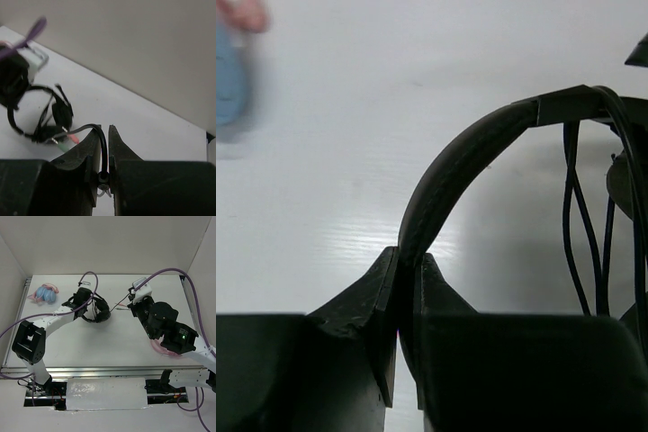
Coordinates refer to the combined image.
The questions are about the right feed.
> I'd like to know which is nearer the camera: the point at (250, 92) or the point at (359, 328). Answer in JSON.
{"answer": "point at (359, 328)"}
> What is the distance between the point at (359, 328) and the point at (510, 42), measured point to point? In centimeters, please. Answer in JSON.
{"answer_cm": 26.4}
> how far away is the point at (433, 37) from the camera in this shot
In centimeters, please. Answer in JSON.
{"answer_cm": 28.1}
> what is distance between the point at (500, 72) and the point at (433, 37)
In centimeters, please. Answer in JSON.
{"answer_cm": 6.2}
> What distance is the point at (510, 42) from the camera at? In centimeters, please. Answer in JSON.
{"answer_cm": 26.8}
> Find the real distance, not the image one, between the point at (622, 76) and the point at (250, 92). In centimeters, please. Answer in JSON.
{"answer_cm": 30.4}
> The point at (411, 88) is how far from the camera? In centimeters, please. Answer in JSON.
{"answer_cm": 28.2}
